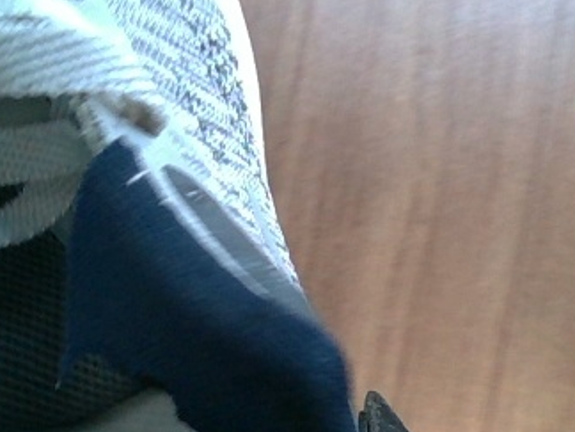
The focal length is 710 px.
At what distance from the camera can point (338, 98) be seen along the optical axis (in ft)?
0.64

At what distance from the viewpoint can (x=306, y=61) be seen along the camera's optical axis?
0.20 m

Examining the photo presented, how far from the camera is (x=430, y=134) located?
202mm

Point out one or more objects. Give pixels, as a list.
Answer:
- grey knit sneaker [173,20]

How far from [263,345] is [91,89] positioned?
0.147 ft

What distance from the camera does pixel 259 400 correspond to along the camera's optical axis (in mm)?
74

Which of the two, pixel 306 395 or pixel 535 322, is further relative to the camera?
pixel 535 322

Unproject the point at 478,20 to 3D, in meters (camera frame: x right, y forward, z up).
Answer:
(0.055, 0.207, 0.056)

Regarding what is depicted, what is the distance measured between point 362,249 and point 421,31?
0.211 ft

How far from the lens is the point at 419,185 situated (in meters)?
0.20

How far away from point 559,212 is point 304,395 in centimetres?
16.0

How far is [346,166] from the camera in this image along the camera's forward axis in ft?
0.64

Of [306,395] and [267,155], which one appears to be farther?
[267,155]

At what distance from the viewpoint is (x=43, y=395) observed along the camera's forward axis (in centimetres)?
12.4

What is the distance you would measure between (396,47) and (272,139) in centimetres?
4.5

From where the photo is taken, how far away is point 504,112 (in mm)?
208

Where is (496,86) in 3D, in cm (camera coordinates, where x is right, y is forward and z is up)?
(6.1, 20.8, 3.7)
